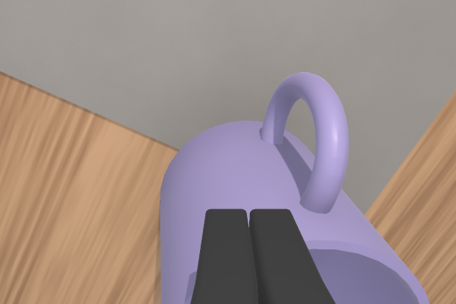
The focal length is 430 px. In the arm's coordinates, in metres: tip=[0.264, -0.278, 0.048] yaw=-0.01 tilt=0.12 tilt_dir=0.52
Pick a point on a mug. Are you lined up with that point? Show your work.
Mug: at (280, 182)
Spot straight below the gripper: (201, 102)
Error right in the picture ≈ 0.022 m
Error up in the picture ≈ -0.011 m
Picture right, in the arm's axes = (cos(yaw), sin(yaw)) = (cos(-0.01), sin(-0.01)) = (1.000, -0.010)
Picture up, in the arm's axes = (-sin(yaw), cos(yaw)) = (0.010, 1.000)
Move = error right × picture right + error up × picture up = 0.022 × (1.000, -0.010) + (-0.011) × (0.010, 1.000) = (0.022, -0.011) m
Goal = tip + move = (0.264, -0.278) + (0.022, -0.011) = (0.286, -0.289) m
Length of the move = √(0.022² + (-0.011)²) = 0.025 m
Lined up (within 0.02 m)? 0.025 ≥ 0.02, so no
